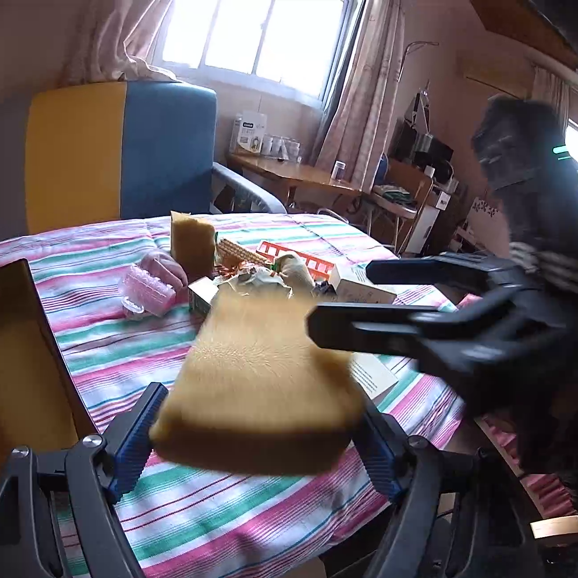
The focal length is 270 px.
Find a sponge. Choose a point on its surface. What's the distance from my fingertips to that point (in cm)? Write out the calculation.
Where the fingertips would meet: at (253, 382), depth: about 13.1 cm
Sponge: at (192, 235), depth: about 35.8 cm
Ahead = object depth - fingertip depth = 35.8 - 13.1 = 22.7 cm
Right of the fingertips: about -8.4 cm
Down from the fingertips: about -13.8 cm
Total distance = sqrt(ahead^2 + right^2 + down^2) = sqrt(22.7^2 + (-8.4)^2 + (-13.8)^2) = 27.9 cm
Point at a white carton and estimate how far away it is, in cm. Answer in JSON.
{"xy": [350, 282], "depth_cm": 36.5}
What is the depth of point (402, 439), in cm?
7.1
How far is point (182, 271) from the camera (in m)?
0.341
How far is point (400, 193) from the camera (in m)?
1.580
